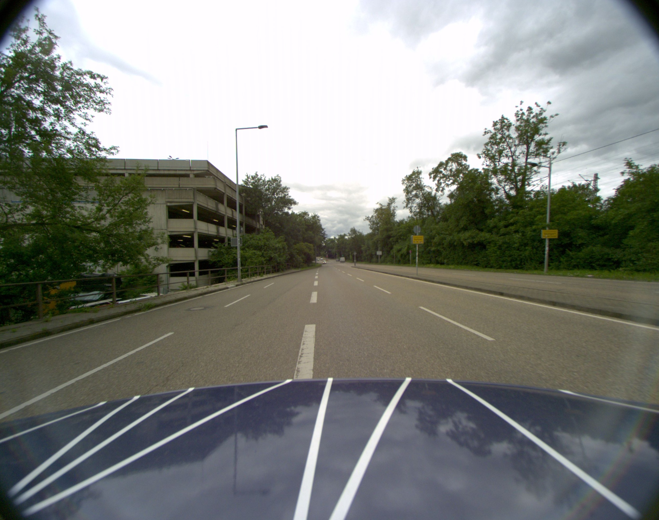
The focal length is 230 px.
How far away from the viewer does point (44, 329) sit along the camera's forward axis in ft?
19.2

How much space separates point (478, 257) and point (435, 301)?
1937cm

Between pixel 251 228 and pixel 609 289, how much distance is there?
47.9 metres

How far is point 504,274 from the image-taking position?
17623 mm

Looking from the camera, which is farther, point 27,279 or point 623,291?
point 623,291

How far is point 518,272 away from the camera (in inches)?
722

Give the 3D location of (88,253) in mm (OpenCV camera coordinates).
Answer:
(-8585, -317, 8200)

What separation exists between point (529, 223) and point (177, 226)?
31.2 m

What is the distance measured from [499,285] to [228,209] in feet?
101

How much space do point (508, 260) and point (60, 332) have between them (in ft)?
85.7

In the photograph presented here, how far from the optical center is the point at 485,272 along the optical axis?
65.6 ft

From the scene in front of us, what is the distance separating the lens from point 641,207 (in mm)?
13661

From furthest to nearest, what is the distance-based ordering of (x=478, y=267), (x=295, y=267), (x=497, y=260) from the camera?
(x=295, y=267) → (x=478, y=267) → (x=497, y=260)

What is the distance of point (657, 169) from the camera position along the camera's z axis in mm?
13317

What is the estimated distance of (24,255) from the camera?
20.7 feet

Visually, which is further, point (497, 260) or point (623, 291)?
point (497, 260)

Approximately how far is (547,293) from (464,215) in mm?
18258

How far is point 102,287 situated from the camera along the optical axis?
1993 centimetres

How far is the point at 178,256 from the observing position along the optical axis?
22.6 m

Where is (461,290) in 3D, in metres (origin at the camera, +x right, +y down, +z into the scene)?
(5.95, 1.28, 10.52)

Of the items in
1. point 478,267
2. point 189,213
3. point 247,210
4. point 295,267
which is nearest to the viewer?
point 478,267

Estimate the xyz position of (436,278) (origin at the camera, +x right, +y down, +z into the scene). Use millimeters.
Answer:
(6943, 1039, 15181)

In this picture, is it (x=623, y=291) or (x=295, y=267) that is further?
(x=295, y=267)
